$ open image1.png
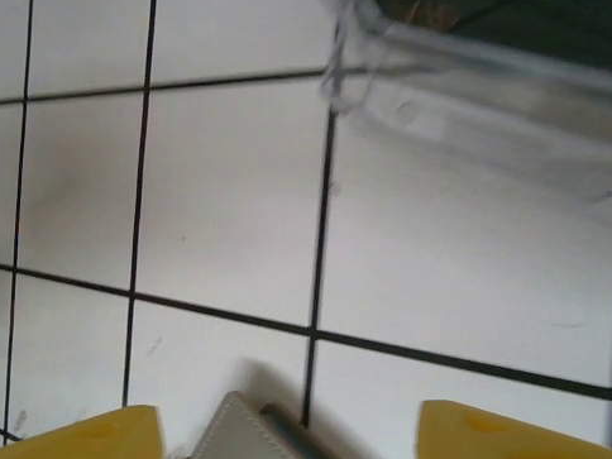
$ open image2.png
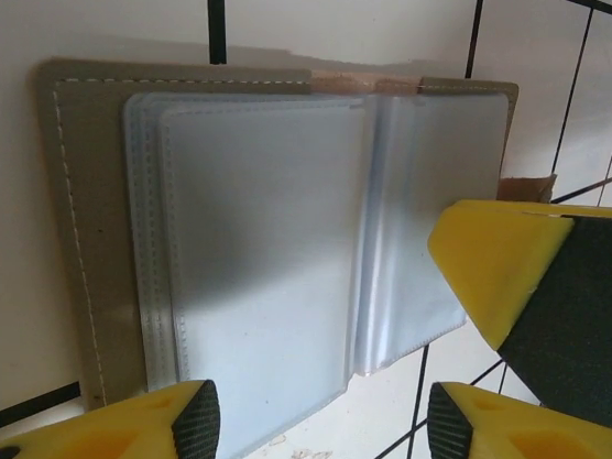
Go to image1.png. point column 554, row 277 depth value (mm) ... 155
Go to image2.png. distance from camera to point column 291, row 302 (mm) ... 114
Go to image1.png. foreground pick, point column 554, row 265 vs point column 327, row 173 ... point column 554, row 265
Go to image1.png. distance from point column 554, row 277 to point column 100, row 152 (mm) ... 212
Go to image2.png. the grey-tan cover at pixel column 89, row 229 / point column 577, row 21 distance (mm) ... 224
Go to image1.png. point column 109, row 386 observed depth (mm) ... 245
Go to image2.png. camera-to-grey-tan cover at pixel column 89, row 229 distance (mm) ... 81
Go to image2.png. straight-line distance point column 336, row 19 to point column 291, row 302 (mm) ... 73
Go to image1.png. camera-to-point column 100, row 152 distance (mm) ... 252
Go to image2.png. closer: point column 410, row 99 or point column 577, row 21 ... point column 410, row 99
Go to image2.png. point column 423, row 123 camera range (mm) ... 126
